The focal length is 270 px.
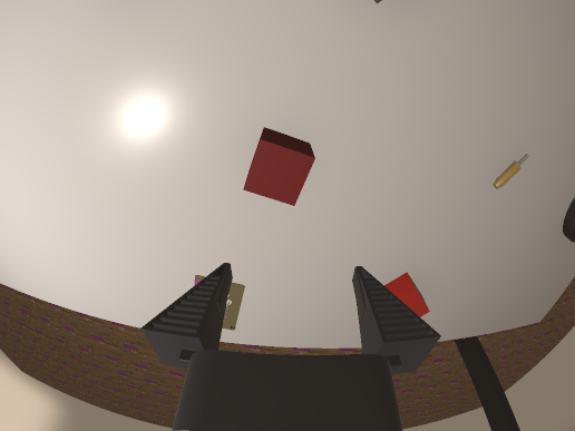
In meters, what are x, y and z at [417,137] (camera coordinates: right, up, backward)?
(0.105, 0.064, -0.196)

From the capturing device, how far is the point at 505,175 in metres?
0.203

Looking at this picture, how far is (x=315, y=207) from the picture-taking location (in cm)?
22.8

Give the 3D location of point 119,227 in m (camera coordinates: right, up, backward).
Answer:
(-0.168, -0.011, -0.234)

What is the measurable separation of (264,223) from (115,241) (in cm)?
16.2

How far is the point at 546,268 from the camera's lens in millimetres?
291

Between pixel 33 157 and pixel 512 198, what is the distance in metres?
0.514

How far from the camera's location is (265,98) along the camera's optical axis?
0.595 ft

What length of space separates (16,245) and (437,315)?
61.2 cm

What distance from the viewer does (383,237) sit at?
246 millimetres

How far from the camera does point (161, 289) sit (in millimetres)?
277

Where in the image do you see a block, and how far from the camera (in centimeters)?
[280,167], 17.0 centimeters

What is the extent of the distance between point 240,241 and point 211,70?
148mm

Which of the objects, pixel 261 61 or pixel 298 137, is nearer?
pixel 261 61

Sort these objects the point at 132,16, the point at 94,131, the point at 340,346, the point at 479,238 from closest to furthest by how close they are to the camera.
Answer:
the point at 132,16
the point at 94,131
the point at 479,238
the point at 340,346

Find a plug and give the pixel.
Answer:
(509, 173)

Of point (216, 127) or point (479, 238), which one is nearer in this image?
point (216, 127)

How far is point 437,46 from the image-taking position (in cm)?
15.7

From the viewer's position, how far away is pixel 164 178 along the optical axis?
0.211 m
